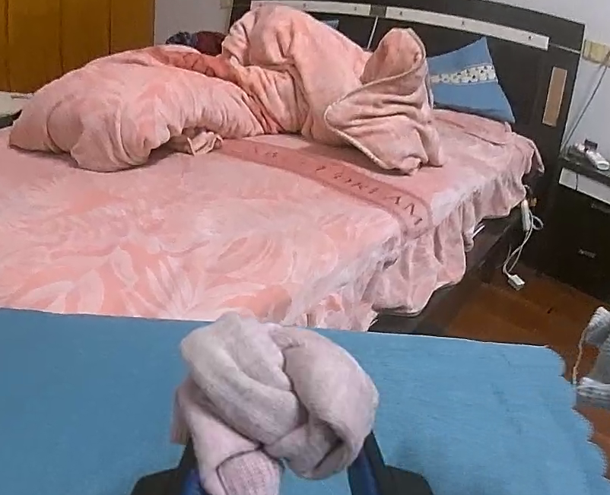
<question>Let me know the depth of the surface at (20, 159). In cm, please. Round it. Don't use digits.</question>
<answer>ninety-four centimetres</answer>
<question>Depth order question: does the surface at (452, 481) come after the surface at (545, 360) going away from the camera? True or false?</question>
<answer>false</answer>
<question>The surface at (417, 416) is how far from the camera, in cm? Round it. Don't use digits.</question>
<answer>thirty centimetres</answer>
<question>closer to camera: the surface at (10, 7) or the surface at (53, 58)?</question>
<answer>the surface at (10, 7)</answer>
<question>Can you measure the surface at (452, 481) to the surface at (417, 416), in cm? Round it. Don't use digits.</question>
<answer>six centimetres</answer>
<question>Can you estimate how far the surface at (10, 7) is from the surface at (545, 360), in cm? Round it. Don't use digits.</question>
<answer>three hundred sixteen centimetres</answer>
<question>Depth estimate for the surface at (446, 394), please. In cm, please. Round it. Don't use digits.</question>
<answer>thirty-two centimetres</answer>
